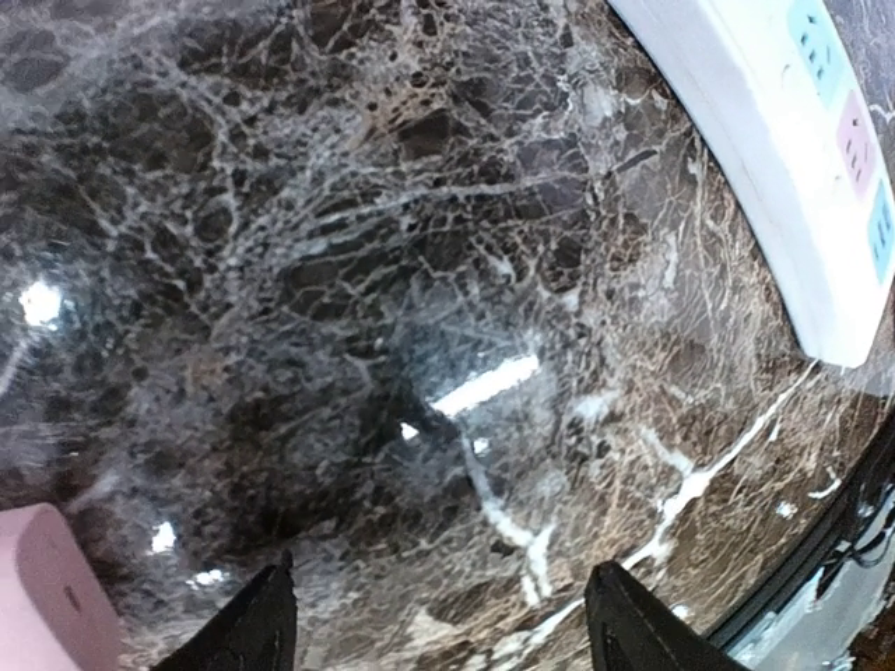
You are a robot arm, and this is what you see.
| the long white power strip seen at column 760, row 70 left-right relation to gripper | Right |
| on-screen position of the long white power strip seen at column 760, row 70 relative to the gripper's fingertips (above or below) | Above |
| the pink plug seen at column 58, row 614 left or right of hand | Left |
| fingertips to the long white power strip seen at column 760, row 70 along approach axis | 4.8 centimeters |
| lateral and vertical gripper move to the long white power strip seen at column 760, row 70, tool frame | Right 8.0 centimeters, up 11.3 centimeters |
